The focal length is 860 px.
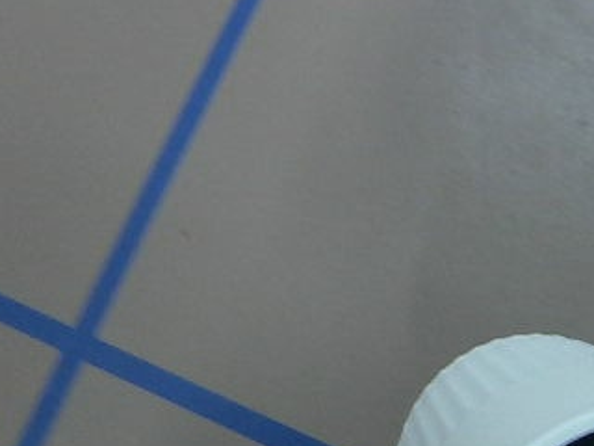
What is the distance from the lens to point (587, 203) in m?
0.345

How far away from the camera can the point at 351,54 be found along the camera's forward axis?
0.367 meters

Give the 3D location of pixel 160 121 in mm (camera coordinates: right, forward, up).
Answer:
(-58, 370, 43)

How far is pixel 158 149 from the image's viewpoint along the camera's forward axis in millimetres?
368

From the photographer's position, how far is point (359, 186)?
0.356 meters

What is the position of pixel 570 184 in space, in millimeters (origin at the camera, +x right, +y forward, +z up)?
(113, 347, 15)

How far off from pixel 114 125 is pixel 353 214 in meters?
0.110

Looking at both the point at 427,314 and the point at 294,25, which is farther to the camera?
the point at 294,25

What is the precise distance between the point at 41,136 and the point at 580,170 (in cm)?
22.8

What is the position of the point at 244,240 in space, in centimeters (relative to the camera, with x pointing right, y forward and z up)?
(-2.1, 35.7, -0.7)

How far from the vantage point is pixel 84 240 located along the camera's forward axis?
364 millimetres

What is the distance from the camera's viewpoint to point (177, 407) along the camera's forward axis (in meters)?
0.346

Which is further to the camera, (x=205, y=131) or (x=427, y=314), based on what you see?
(x=205, y=131)

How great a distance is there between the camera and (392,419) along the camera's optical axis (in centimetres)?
33.8

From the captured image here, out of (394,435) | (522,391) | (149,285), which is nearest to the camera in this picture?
(522,391)

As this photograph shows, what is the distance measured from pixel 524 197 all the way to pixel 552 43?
0.228ft

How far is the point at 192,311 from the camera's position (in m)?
0.353

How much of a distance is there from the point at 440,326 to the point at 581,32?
14.0 cm

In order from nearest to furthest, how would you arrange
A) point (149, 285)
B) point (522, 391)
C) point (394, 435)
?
point (522, 391) → point (394, 435) → point (149, 285)

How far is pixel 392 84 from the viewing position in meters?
0.362

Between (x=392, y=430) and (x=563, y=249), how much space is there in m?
0.098

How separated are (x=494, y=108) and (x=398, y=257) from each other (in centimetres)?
7.5

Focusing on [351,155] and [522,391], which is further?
[351,155]
